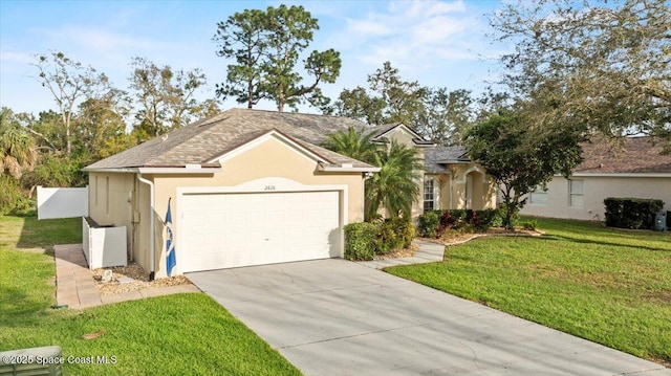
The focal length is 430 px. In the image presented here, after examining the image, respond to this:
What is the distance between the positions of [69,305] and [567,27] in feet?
48.8

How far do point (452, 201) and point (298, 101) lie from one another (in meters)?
20.1

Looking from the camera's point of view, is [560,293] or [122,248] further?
[122,248]

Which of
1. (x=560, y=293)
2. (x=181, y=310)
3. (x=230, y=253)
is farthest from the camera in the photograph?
(x=230, y=253)

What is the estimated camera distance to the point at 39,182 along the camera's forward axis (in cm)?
2958

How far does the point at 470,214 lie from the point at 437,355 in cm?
1466

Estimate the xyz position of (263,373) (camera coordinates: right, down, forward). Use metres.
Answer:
(-0.91, 2.36, 5.50)

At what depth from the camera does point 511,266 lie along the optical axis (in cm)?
1248

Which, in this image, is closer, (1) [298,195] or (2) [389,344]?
(2) [389,344]

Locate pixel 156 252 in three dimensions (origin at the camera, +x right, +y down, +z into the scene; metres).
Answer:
(-4.27, 1.55, 10.36)

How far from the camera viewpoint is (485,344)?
6.72m

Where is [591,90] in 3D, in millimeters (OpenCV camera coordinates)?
(7361, -2800, 12453)

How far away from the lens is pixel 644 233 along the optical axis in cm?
2031

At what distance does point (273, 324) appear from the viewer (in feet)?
24.5

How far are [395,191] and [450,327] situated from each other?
7.66m

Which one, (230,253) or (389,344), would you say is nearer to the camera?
(389,344)

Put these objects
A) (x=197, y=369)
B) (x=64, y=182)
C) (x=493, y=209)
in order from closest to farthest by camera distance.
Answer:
(x=197, y=369)
(x=493, y=209)
(x=64, y=182)

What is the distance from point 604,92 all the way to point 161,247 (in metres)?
12.7

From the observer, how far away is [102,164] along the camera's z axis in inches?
671

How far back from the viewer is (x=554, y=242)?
1714cm

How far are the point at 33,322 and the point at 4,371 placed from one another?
3931mm

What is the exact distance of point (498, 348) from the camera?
6.55 meters

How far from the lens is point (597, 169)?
83.5ft
